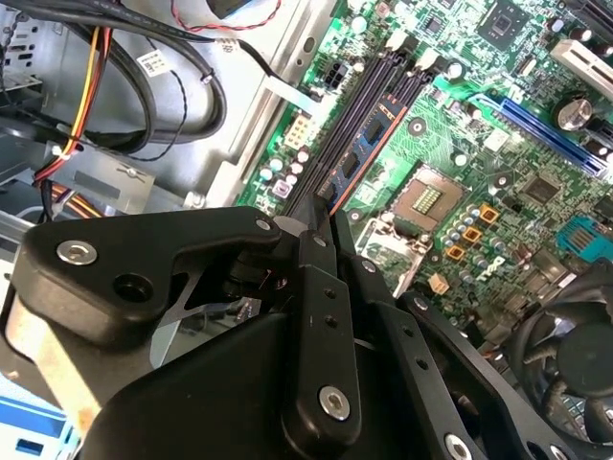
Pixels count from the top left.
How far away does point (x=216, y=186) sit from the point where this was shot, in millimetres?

273 mm

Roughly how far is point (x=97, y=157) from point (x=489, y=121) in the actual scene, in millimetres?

243 mm

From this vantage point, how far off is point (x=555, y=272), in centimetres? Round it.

28 cm

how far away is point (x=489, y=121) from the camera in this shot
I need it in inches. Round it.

10 in

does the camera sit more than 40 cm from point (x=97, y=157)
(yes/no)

No

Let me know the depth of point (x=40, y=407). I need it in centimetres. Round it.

15 cm

